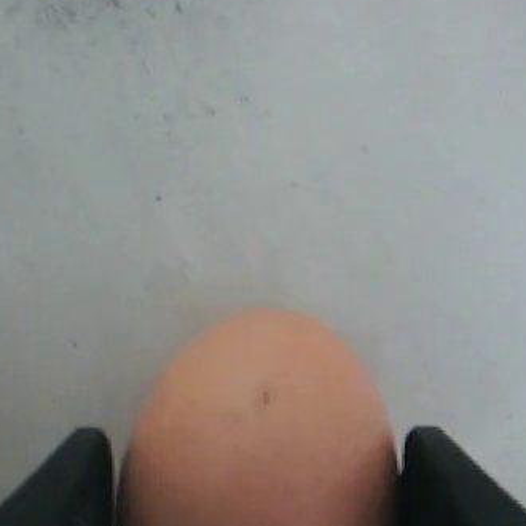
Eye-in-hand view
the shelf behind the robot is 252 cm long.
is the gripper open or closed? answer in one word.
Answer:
open
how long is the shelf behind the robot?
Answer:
252 cm
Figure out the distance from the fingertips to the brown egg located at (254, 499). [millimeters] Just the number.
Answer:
15
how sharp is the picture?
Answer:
a bit soft and blurry
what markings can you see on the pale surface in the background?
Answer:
it has a few small dark specks and some faint smudges scattered over it.
